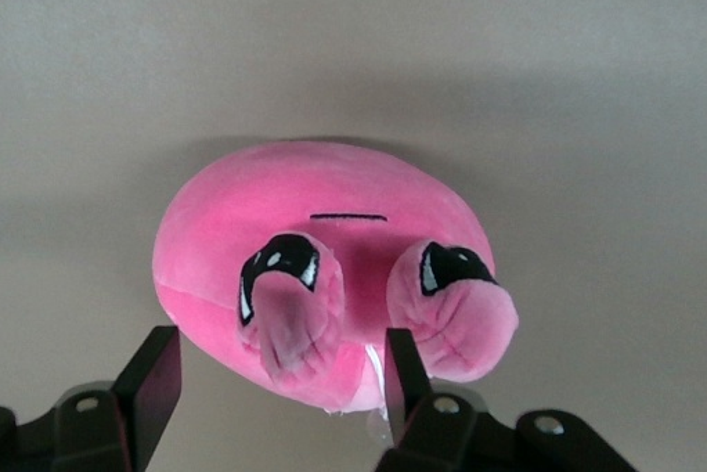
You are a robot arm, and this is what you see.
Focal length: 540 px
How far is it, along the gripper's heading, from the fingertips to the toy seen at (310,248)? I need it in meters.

About 0.047 meters along the axis.

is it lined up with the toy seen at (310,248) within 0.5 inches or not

nope

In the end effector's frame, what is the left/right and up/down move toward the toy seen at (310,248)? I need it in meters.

The gripper should go 0.009 meters to the right and 0.027 meters up.

